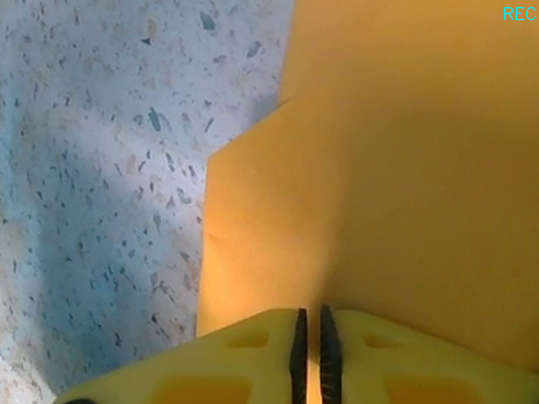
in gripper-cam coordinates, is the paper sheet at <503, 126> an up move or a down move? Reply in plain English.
That's a move up.
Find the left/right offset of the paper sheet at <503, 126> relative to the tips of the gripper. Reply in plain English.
From here, 2.1 cm to the right.
